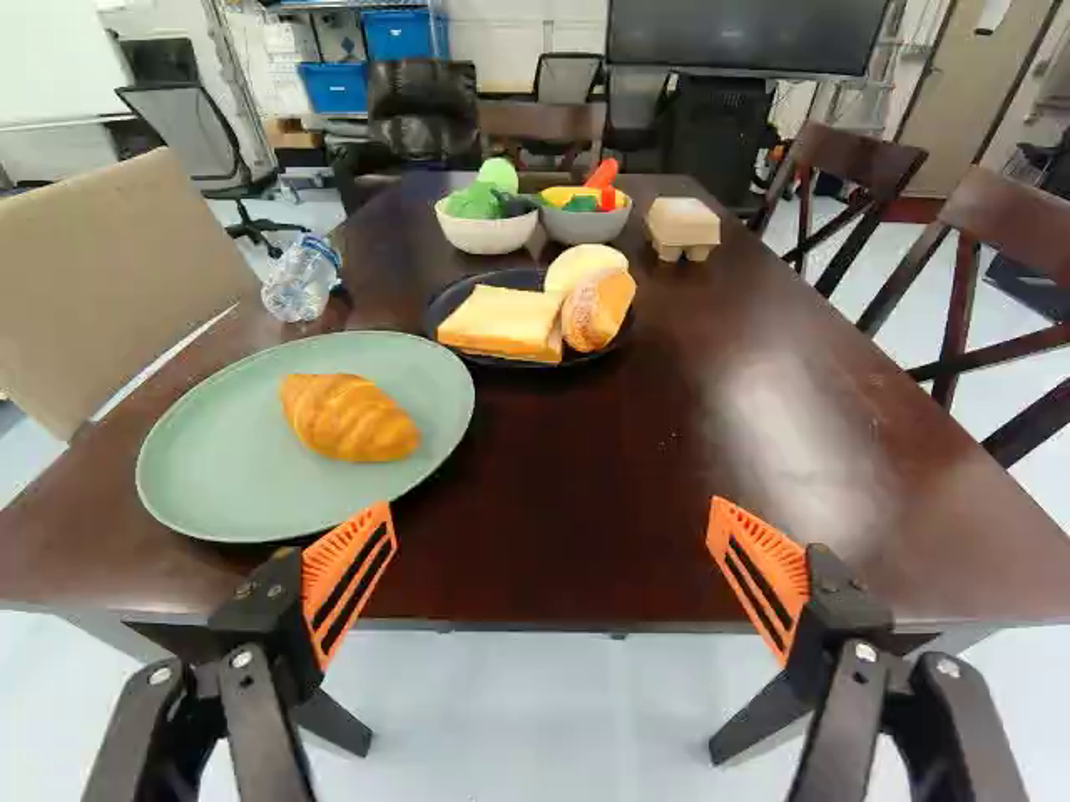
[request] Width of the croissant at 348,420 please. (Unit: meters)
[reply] The croissant at 348,420: about 0.069 m.
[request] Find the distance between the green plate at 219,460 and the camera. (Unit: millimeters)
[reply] Maybe 305 mm.
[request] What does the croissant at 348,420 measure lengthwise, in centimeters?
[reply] 9.7 cm.
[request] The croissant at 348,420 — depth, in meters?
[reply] I'd say 0.297 m.
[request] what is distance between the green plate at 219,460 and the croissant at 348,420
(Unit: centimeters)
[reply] My estimate is 10.9 cm.
